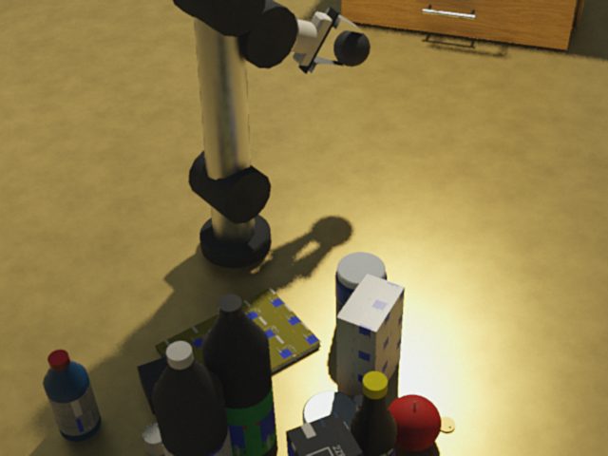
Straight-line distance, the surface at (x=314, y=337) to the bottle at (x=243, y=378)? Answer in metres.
Roughly 0.33 m.
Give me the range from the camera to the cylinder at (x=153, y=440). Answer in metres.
Roughly 1.23 m.
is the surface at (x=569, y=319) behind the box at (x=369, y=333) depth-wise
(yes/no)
Yes.
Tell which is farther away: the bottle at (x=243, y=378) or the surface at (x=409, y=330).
The surface at (x=409, y=330).
